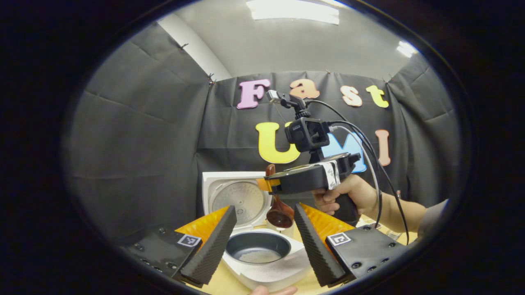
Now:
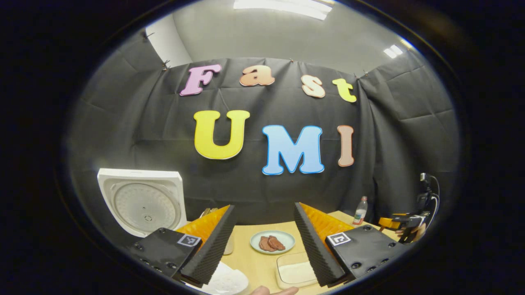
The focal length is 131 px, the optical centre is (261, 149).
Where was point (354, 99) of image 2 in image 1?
[386, 104]
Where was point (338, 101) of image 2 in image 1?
[374, 108]
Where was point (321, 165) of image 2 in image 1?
[364, 165]
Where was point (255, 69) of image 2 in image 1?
[300, 83]
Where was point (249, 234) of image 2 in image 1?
hidden
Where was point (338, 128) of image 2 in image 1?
[376, 132]
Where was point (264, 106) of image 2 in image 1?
[314, 117]
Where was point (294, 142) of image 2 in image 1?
[342, 147]
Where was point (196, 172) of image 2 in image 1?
hidden
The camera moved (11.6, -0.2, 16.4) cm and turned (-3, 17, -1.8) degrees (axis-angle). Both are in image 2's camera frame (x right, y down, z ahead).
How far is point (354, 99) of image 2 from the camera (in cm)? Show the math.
In image 1: (386, 104)
Lens distortion: too large to triangulate
Depth by eye ≈ 88.0 cm
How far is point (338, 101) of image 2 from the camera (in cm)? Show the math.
In image 1: (374, 108)
Lens distortion: too large to triangulate
Depth by eye ≈ 86.3 cm
